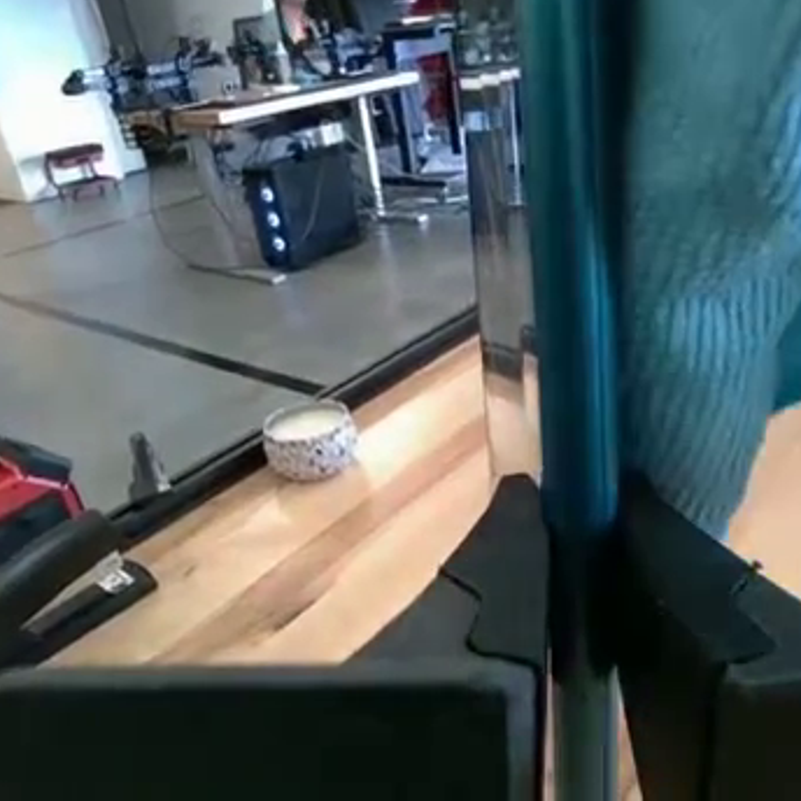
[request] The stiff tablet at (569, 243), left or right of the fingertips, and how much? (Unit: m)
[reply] left 0.004 metres
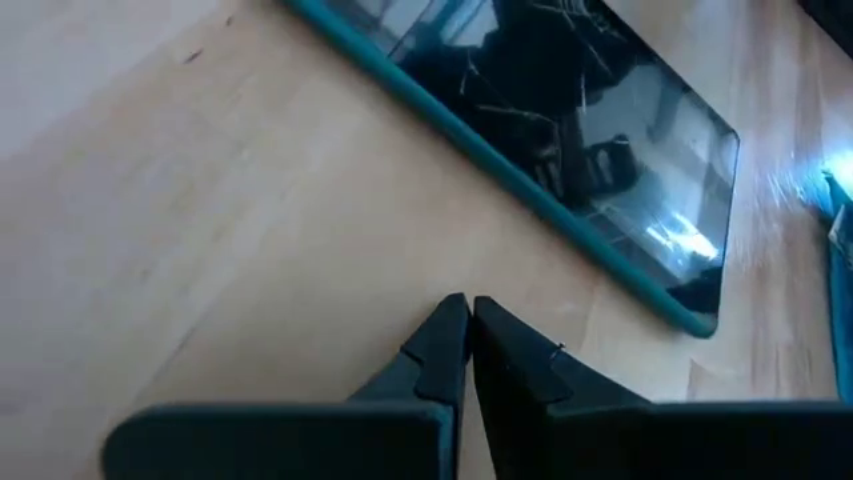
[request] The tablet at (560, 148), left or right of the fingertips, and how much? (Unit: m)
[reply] right 0.031 metres
